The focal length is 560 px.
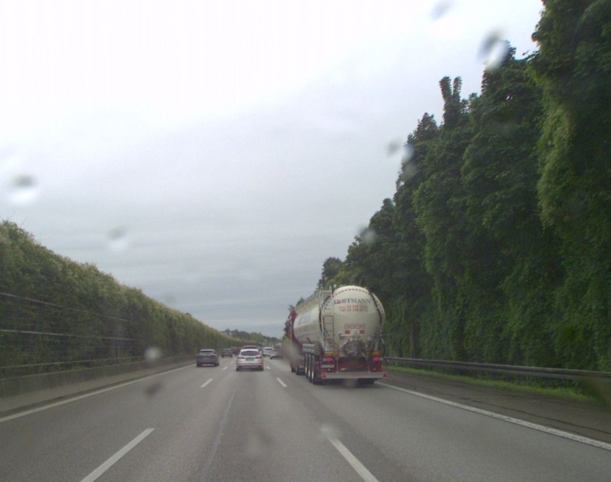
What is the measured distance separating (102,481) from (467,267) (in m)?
21.7

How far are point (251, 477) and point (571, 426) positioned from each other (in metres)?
6.89

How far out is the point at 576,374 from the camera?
1687 cm

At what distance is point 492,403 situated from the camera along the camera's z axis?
1447 cm

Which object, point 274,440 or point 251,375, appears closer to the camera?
point 274,440

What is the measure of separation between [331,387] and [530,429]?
10.7 m

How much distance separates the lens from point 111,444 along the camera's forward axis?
8.01m

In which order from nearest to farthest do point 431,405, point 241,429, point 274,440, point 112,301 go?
point 274,440
point 241,429
point 431,405
point 112,301

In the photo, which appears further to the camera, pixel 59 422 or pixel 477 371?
pixel 477 371

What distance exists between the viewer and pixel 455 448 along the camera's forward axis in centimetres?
803

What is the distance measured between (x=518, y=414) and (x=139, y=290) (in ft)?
81.4

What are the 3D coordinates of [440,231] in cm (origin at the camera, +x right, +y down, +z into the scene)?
(570, -23, 2563)

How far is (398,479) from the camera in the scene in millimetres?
6076

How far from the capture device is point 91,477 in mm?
5969

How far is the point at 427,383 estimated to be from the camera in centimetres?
2194

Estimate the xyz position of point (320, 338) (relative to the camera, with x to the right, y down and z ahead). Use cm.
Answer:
(50, 381, 2172)

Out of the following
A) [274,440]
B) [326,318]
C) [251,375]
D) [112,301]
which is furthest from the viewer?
[251,375]

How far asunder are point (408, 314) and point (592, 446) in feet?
97.4

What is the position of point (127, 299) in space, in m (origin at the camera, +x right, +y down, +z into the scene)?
(-9.65, 3.11, 29.16)

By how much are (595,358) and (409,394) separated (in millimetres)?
6850

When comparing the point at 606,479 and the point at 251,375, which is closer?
the point at 606,479

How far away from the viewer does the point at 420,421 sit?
1094 cm

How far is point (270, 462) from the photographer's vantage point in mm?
7039
